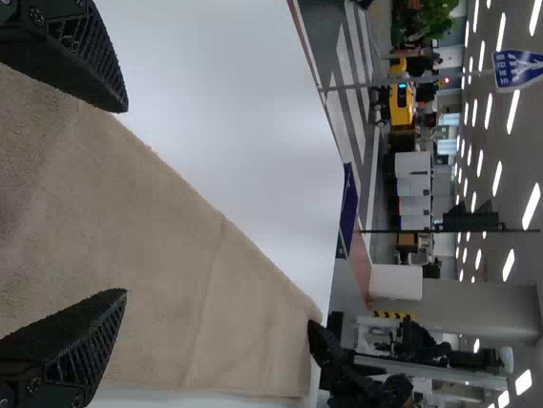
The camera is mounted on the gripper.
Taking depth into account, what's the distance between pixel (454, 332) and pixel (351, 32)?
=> approximately 4.99 m
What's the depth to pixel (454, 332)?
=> approximately 6.05 m
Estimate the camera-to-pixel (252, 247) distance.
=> approximately 0.45 m
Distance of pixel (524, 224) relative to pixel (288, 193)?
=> approximately 6.45 m
